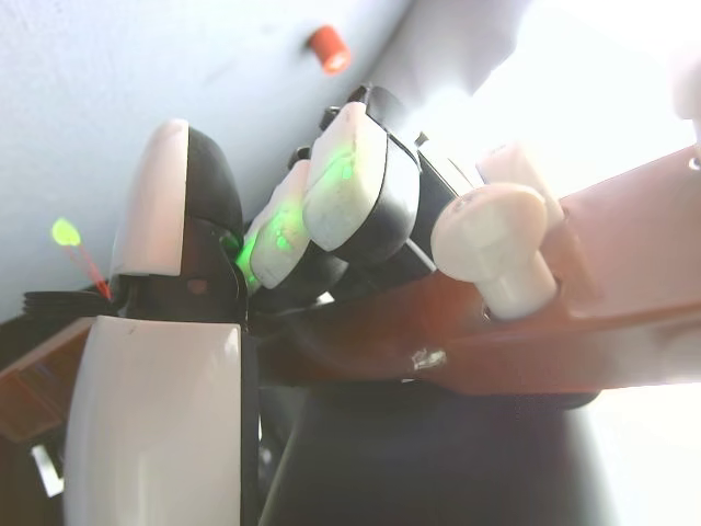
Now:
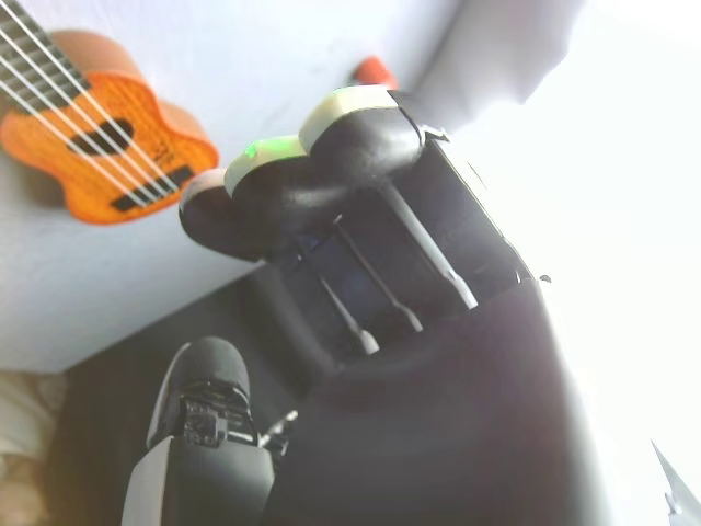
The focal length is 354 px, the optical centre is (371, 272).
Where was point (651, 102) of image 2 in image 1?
[584, 104]
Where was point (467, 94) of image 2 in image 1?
[420, 80]
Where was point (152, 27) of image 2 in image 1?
out of view
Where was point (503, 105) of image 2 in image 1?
[453, 95]
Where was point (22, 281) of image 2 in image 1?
out of view
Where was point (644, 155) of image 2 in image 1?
[575, 154]
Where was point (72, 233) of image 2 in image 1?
out of view
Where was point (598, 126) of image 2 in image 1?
[537, 123]
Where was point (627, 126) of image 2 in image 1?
[562, 125]
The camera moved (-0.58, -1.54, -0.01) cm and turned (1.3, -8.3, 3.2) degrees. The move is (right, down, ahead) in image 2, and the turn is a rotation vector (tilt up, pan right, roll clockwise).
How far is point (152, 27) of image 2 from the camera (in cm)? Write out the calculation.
In image 1: out of view, so can't triangulate
Depth by eye ≈ 19.9 cm
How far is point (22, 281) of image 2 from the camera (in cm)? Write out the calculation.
In image 1: out of view, so can't triangulate
Depth by eye ≈ 32.6 cm
